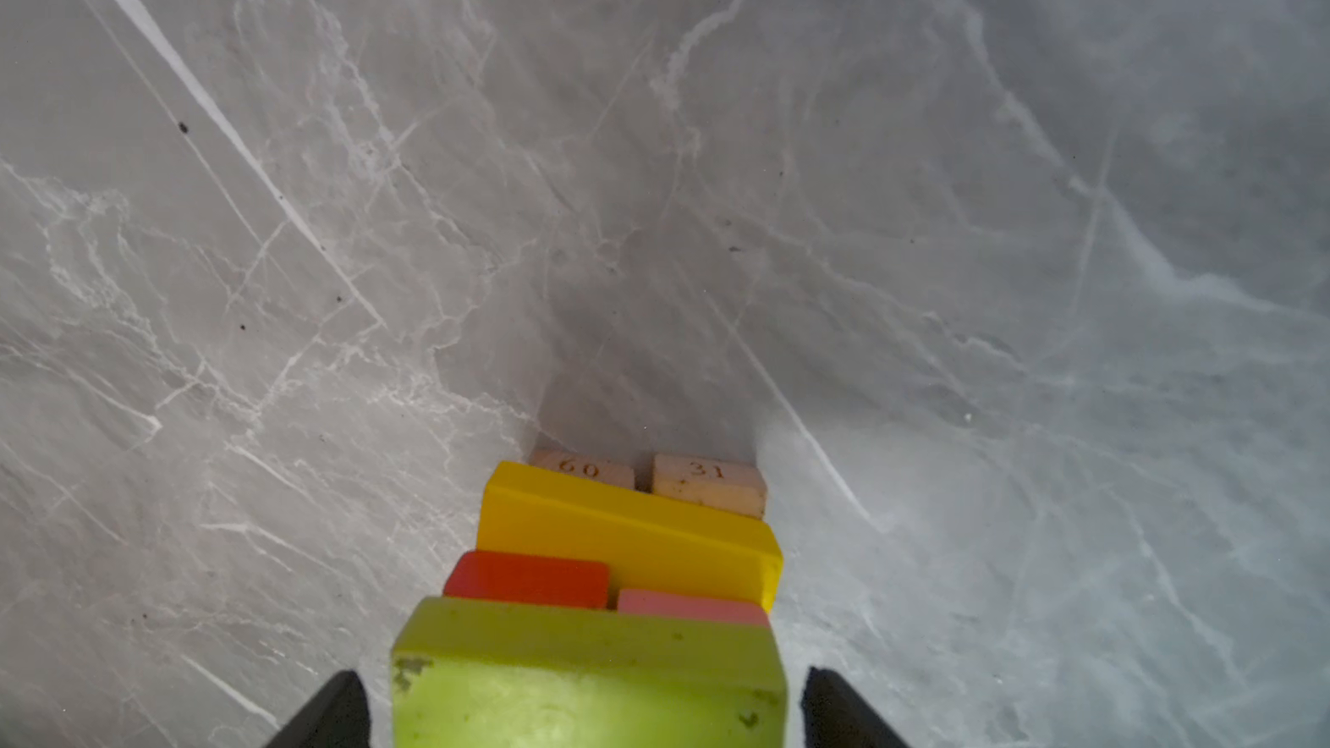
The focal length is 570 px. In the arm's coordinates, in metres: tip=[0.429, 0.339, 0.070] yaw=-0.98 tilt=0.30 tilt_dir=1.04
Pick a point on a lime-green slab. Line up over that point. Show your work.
Lime-green slab: pixel (588, 727)
Going straight down, the gripper lands at: (578, 701)
Error right in the image ≈ 0.003 m
Error up in the image ≈ 0.002 m
Image right, in the arm's axes = (cos(yaw), sin(yaw)) = (cos(-0.98), sin(-0.98)) = (0.557, -0.830)
Image up, in the arm's axes = (-sin(yaw), cos(yaw)) = (0.830, 0.557)
Move = error right × image right + error up × image up = 0.003 × (0.557, -0.830) + 0.002 × (0.830, 0.557) = (0.003, -0.001) m
Target = tip + move = (0.429, 0.339) + (0.003, -0.001) = (0.432, 0.338) m
Length of the move = √(0.003² + (-0.001)²) = 0.003 m
Lined up before the move (within 0.02 m)? 0.003 < 0.02, so yes
